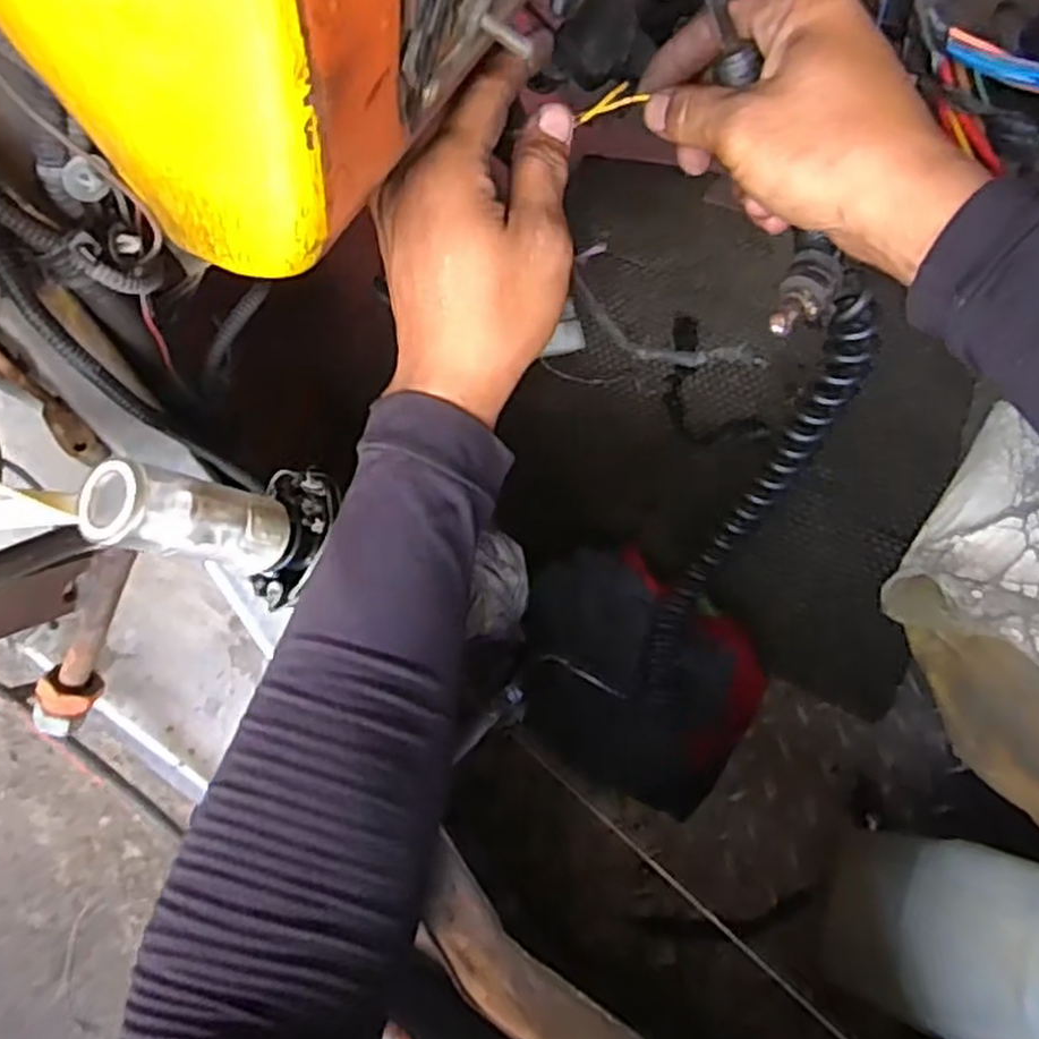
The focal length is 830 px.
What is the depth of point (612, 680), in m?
0.554
